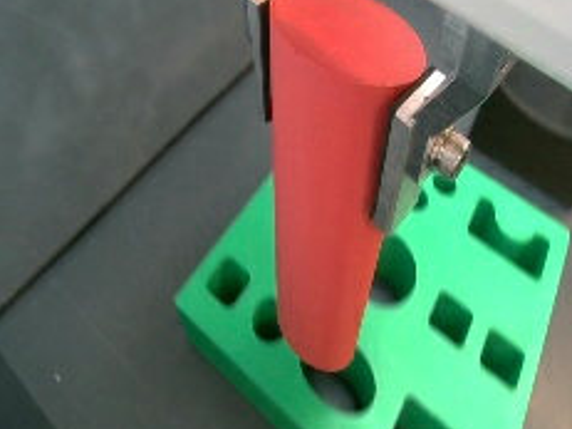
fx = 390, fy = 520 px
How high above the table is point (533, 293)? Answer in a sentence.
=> It's 4.8 cm up.
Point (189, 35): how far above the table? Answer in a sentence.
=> Its height is 4.9 cm.
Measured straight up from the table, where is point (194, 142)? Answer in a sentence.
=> Its height is 0.0 cm.
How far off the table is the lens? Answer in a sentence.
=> It's 29.9 cm up.
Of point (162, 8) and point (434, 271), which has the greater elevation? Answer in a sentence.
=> Point (162, 8) is higher.
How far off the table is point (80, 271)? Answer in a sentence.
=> It's 0.0 cm up.
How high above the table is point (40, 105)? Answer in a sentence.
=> Its height is 7.1 cm.
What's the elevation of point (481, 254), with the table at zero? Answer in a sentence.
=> It's 4.8 cm up.
